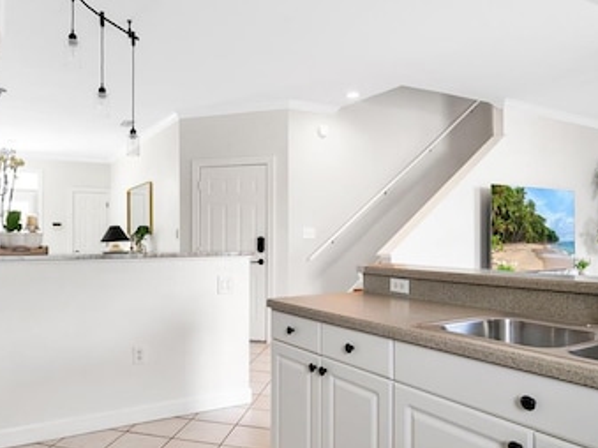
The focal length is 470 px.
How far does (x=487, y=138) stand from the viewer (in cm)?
602

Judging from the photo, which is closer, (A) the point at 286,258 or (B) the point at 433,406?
(B) the point at 433,406

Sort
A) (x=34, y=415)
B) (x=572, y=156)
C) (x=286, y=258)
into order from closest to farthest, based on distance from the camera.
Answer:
1. (x=34, y=415)
2. (x=286, y=258)
3. (x=572, y=156)

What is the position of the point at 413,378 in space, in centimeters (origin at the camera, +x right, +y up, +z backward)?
(34, -48, -152)

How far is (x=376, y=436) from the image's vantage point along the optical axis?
1624 mm

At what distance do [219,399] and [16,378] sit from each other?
4.15 ft

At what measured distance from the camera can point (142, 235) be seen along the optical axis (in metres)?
5.65

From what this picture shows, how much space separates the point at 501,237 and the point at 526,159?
3.13ft

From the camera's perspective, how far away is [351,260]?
5.55 m

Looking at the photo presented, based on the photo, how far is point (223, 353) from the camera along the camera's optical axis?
10.1 feet

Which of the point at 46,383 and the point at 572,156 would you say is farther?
the point at 572,156

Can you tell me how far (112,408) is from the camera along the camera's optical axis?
8.60 ft

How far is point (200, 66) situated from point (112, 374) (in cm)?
255

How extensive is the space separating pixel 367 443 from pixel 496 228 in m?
4.34

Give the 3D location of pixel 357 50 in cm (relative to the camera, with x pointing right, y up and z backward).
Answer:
(40, 132, -374)

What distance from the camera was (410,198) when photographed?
594 cm

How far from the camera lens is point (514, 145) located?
18.5 ft

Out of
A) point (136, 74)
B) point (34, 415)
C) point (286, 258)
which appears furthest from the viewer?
point (286, 258)

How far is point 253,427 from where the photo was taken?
2770 mm

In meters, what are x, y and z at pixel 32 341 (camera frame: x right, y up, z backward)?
(-1.46, -0.64, -2.35)

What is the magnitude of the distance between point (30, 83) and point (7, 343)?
9.46 feet

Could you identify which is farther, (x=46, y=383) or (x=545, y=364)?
(x=46, y=383)

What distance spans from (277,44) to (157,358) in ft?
7.88
